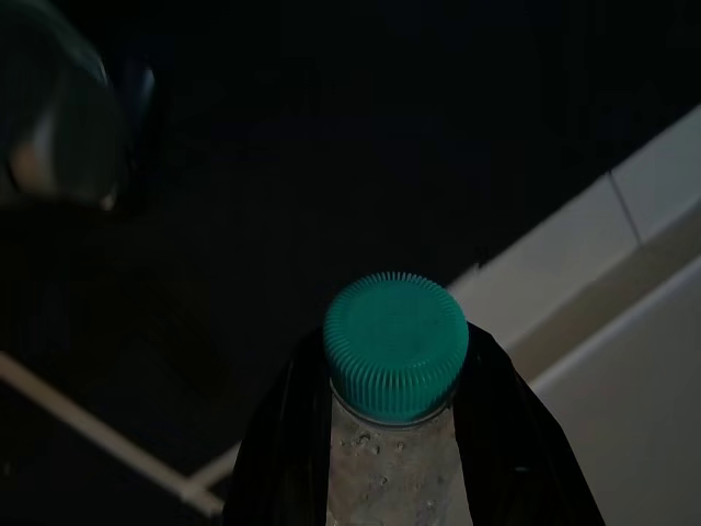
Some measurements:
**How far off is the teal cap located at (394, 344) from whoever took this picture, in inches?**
Roughly 3.3 in.

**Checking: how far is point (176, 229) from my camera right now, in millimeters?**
The camera is 534 mm from point (176, 229).

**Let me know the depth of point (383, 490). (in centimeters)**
Somewhere near 10.8 cm.

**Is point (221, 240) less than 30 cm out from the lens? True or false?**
False.

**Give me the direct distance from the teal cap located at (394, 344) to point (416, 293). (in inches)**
About 0.6 in apart.

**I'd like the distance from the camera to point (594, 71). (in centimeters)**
Point (594, 71) sits about 55.6 cm away.

